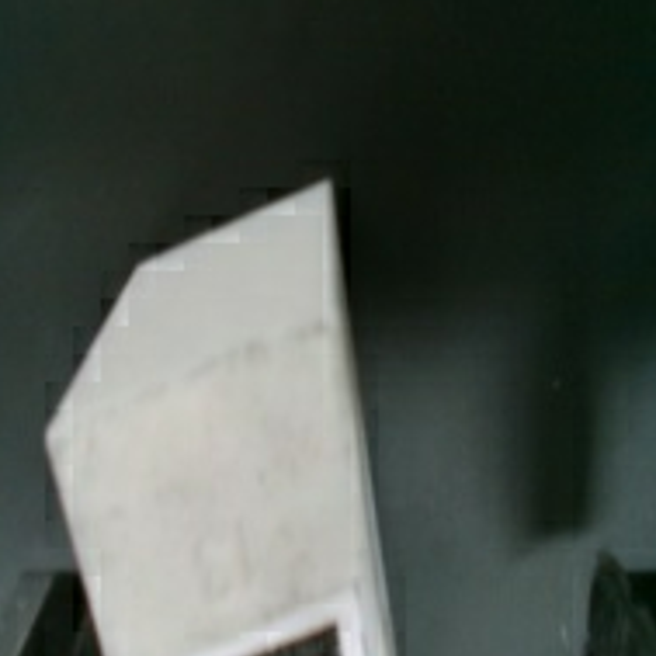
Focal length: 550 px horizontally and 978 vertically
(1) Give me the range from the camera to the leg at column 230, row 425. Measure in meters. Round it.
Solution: ~0.06 metres
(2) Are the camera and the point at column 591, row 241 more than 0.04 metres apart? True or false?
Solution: true
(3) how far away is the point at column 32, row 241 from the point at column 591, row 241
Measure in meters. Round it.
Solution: ~0.08 metres
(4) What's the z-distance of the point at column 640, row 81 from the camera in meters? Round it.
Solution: ~0.08 metres
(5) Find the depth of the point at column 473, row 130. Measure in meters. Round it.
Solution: ~0.08 metres
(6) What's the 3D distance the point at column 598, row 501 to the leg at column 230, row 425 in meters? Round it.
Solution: ~0.07 metres
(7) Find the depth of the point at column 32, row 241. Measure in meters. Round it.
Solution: ~0.08 metres
